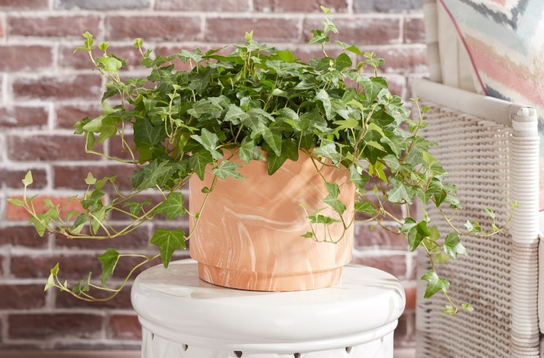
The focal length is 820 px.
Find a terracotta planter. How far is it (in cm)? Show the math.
Pixel: (269, 228)
Edge pixels: (190, 238), (353, 225)
Apparent span = √((353 − 190)² + (238 − 225)²) = 164 px
Actual span ≈ 18.9 cm
Depth = focal length × actual span / apparent span = 820 × 18.9 / 164 = 94.5 cm
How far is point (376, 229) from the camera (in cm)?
154.7
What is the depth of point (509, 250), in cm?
113.8
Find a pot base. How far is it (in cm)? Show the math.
Pixel: (269, 278)
Edge pixels: (199, 276), (339, 281)
Apparent span = √((339 − 199)² + (281 − 276)²) = 140 px
Actual span ≈ 16.7 cm
Depth = focal length × actual span / apparent span = 820 × 16.7 / 140 = 97.8 cm
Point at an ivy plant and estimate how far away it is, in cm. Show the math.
Pixel: (248, 129)
Edge pixels: (27, 175), (435, 144)
Apparent span = √((435 − 27)² + (175 − 144)²) = 409 px
Actual span ≈ 48.5 cm
Depth = focal length × actual span / apparent span = 820 × 48.5 / 409 = 97.2 cm
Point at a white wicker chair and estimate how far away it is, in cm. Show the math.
Pixel: (492, 261)
Edge pixels: (483, 97), (487, 356)
Apparent span = √((487 − 483)² + (356 − 97)²) = 259 px
Actual span ≈ 37.4 cm
Depth = focal length × actual span / apparent span = 820 × 37.4 / 259 = 118.4 cm
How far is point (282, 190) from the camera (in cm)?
95.1
